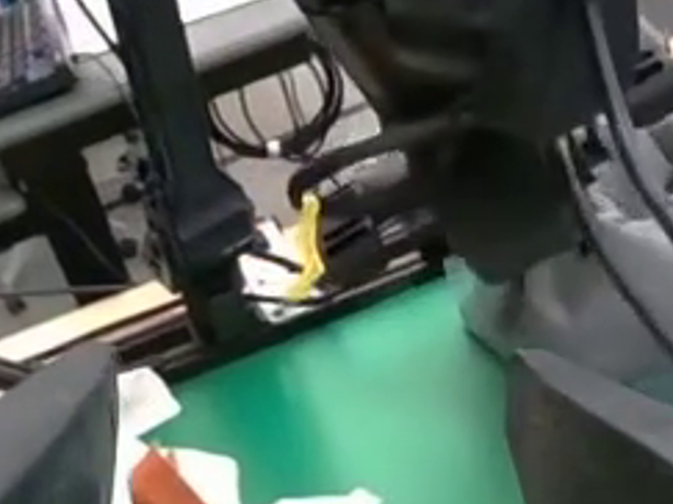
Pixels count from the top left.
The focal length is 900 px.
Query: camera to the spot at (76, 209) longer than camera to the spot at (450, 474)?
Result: Yes
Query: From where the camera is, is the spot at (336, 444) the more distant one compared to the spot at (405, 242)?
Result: Yes
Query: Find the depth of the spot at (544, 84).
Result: About 30.2 centimeters
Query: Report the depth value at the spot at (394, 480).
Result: About 61.0 centimeters
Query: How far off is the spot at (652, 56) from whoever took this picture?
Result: About 39.5 centimeters
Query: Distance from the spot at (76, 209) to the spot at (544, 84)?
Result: About 79.0 centimeters
